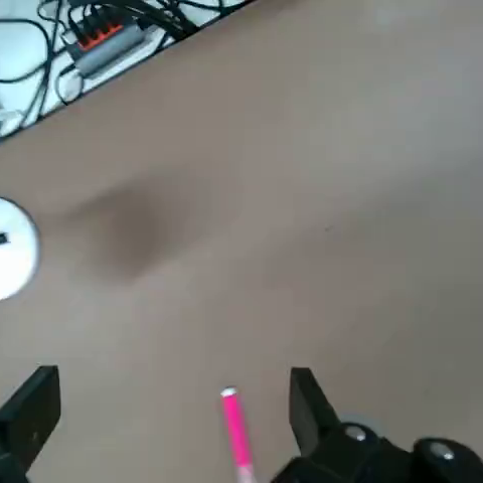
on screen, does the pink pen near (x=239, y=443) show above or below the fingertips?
below

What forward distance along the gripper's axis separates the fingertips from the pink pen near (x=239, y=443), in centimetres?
approximately 31 cm

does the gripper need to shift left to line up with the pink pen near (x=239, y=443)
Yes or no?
no

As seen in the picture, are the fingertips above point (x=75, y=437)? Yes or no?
yes

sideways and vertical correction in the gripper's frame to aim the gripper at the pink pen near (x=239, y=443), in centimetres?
right: 6 cm, down: 24 cm

